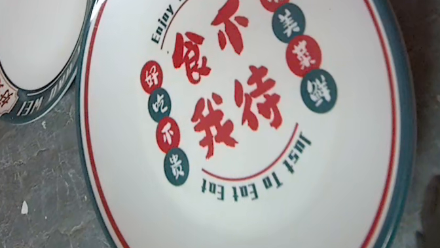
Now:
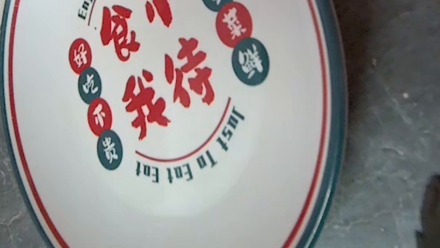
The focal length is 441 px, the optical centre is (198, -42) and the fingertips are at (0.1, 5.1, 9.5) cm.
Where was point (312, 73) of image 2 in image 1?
[380, 105]
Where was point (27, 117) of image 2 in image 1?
[98, 131]
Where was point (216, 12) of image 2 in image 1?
[286, 43]
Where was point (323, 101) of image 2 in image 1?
[391, 131]
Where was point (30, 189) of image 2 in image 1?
[100, 199]
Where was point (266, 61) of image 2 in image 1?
[334, 91]
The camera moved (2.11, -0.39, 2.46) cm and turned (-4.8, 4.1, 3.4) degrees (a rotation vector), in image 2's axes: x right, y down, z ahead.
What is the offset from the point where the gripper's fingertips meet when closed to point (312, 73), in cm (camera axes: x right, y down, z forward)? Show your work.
Same point in image 1: (380, 105)
Lens distortion: small
With the camera's turn undone = (380, 105) rotated by (4.8, -4.1, -3.4) degrees = (347, 52)
Disparity in x = 347 - 312 = 35 px
Pixels from centre = 347 - 198 = 149 px
Depth = (focal length × move right - pixels from centre × move ahead) / disparity = (441 × 2.11 - 149 × 2.46) / 35 = (930.51 - 366.54) / 35 = 563.97 / 35 = 16.1 cm
Right of the camera ≈ 4.2 cm
Down from the camera ≈ 3.9 cm
Offset = (right, down, depth) - fingertips = (4.2, 3.9, 16.1) - (0.1, 5.1, 9.5) = (4.1, -1.2, 6.6) cm
Between the fingers? no
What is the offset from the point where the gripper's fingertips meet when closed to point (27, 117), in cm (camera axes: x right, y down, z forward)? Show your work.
Same point in image 1: (98, 131)
Lens distortion: small
With the camera's turn undone = (98, 131) rotated by (4.8, -4.1, -3.4) degrees = (77, 99)
Disparity in x = 77 - 27 = 50 px
Pixels from centre = 77 - 198 = -121 px
Depth = (focal length × move right - pixels from centre × move ahead) / disparity = (441 × 2.11 - (-121) × 2.46) / 50 = (930.51 - (-297.66)) / 50 = 1228.17 / 50 = 24.6 cm
Right of the camera ≈ -9.6 cm
Down from the camera ≈ 8.2 cm
Offset = (right, down, depth) - fingertips = (-9.6, 8.2, 24.6) - (0.1, 5.1, 9.5) = (-9.7, 3.1, 15.1) cm
Between the fingers? no
